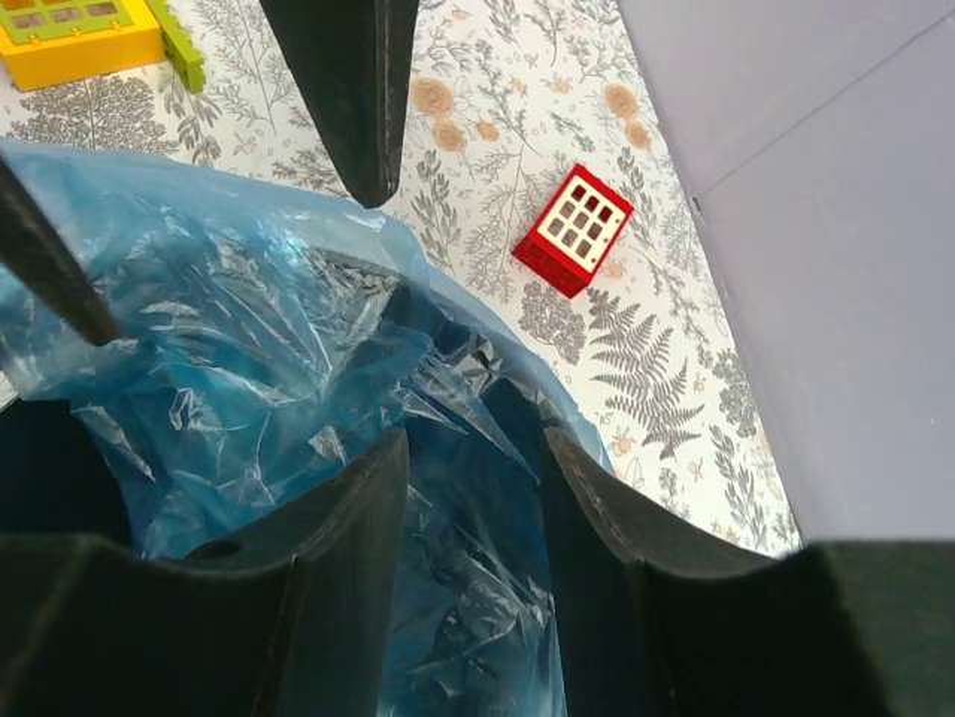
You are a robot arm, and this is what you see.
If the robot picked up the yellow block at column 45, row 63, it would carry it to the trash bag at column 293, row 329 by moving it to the right in the frame.
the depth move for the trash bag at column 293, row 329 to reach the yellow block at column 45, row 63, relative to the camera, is farther
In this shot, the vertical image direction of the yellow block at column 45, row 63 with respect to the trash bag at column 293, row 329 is up.
